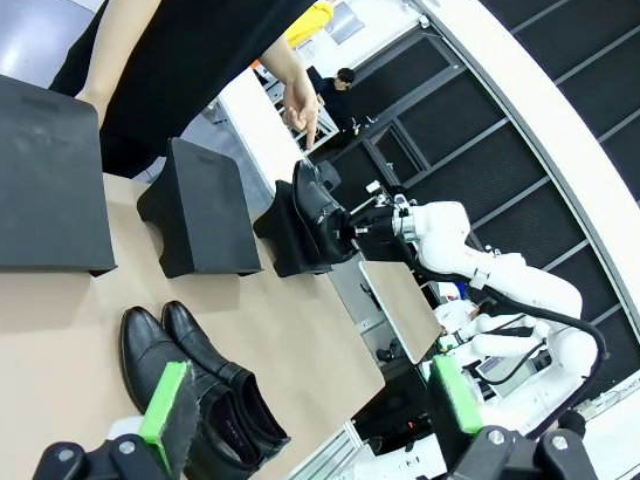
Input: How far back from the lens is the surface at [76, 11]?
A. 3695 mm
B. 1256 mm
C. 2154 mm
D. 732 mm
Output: C
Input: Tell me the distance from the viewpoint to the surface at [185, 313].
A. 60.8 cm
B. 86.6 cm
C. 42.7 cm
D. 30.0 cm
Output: A
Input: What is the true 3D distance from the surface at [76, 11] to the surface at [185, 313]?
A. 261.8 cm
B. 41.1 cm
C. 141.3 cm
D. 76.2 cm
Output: A
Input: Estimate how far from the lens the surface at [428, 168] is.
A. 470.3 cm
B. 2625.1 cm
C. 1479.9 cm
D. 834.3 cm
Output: A
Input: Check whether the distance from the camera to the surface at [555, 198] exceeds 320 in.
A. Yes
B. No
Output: B
